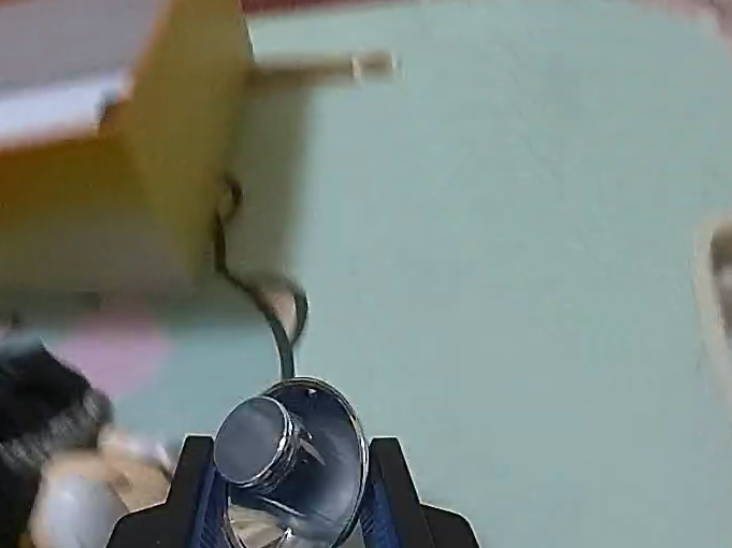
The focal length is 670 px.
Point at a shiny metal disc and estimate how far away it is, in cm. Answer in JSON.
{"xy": [289, 480], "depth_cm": 10.5}
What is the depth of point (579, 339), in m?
0.171
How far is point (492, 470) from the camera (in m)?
0.155
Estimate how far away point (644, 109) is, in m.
0.218
